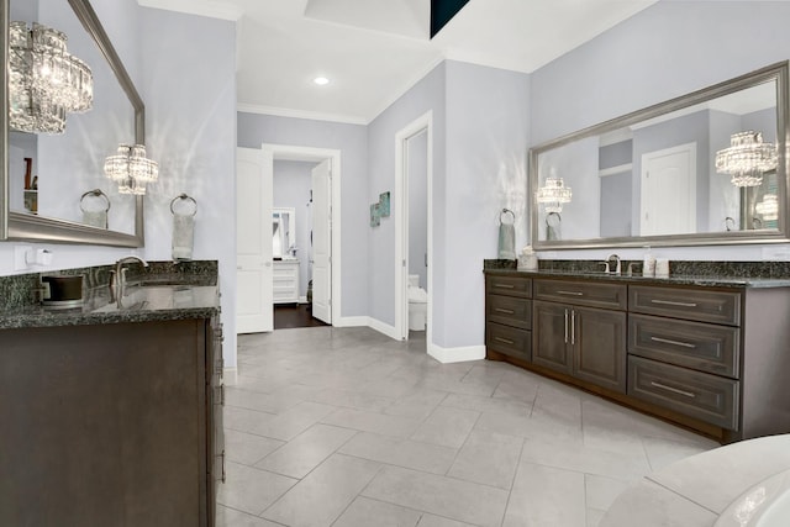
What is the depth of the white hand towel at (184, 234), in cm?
311.9
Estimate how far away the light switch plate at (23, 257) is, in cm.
138.8
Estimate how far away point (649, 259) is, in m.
2.988
